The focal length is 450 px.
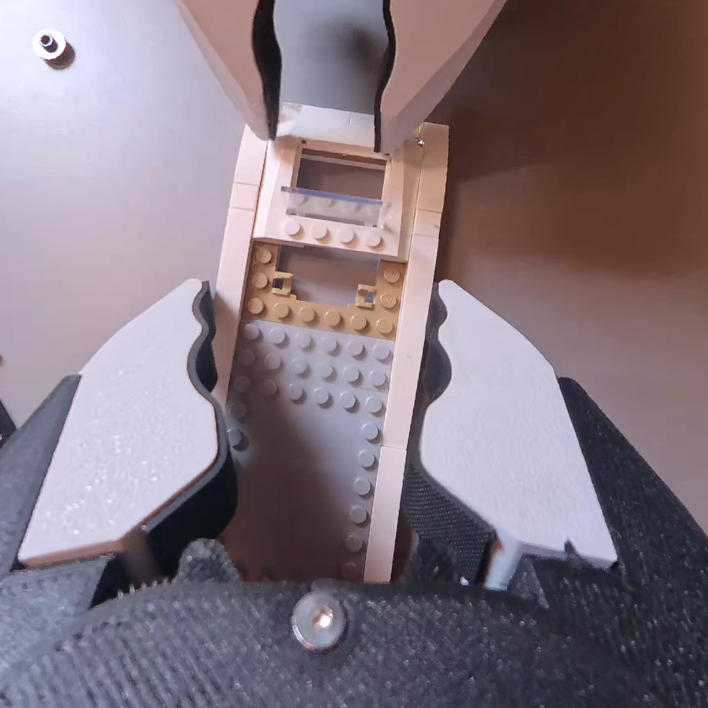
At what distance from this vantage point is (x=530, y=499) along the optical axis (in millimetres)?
72

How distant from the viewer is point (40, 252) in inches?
5.42

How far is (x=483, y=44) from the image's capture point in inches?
5.84

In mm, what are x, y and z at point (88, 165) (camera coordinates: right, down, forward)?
(-90, -64, 139)

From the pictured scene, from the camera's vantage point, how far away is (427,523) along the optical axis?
7.7 cm

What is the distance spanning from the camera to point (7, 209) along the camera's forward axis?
0.448ft

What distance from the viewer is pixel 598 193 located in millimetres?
151

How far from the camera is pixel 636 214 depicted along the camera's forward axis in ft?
0.50

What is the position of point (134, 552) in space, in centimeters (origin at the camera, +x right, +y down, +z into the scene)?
(-3.1, 2.7, 6.2)

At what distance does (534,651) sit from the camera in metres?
0.05

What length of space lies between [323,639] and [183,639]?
0.052ft

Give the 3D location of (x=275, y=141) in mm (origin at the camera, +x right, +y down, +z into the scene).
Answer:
(-26, -68, 133)

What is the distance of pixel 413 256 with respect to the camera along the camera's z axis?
136 millimetres

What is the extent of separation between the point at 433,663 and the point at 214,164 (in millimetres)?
144

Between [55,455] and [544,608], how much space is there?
2.92 inches
